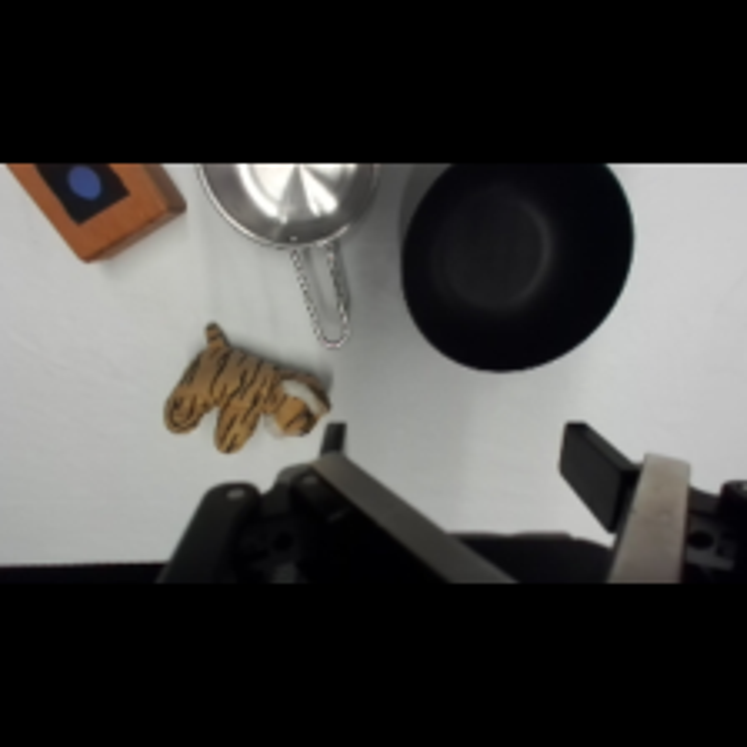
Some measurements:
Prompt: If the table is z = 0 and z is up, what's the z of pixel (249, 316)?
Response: 0.0 inches.

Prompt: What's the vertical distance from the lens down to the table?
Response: 14.9 inches.

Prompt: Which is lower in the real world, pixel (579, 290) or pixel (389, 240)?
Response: Pixel (389, 240).

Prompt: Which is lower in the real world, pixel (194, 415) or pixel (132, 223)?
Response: Pixel (132, 223).

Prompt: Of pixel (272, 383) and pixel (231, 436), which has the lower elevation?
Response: Pixel (272, 383).

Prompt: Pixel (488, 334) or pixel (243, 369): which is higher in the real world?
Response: Pixel (243, 369).

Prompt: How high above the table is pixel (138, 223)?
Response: 1.4 inches.

